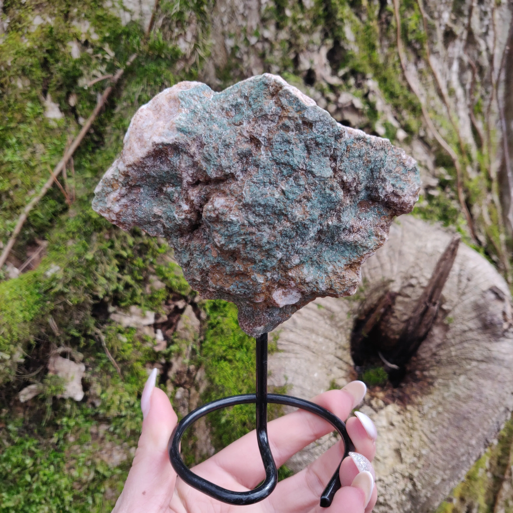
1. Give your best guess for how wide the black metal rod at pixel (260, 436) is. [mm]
About 73 millimeters, judging by the image.
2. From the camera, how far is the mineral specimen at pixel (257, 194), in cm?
Looks like 19.3 centimeters.
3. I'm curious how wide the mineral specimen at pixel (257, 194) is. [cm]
Probably around 10.8 centimeters.
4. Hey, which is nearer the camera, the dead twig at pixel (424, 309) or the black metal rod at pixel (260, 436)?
The black metal rod is nearer the lens.
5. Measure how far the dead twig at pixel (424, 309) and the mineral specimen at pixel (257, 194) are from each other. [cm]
They're about 17.1 centimeters apart.
